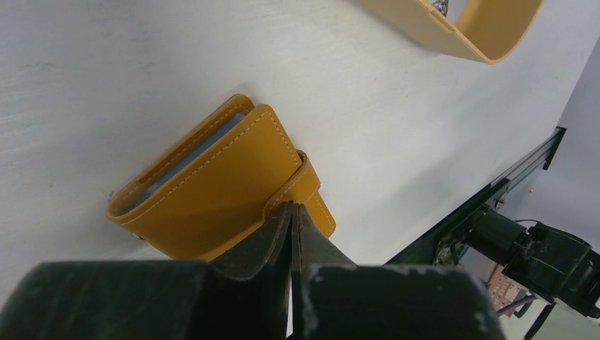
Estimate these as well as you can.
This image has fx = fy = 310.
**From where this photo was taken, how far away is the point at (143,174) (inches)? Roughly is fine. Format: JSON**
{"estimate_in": 5}

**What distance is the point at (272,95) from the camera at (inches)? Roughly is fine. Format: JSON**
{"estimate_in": 6}

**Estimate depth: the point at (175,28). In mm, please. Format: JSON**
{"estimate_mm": 111}

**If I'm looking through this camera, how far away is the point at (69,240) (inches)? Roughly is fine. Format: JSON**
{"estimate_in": 5}

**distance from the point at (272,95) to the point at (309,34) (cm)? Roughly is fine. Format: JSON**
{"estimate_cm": 3}

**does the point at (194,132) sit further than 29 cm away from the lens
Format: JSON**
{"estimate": false}

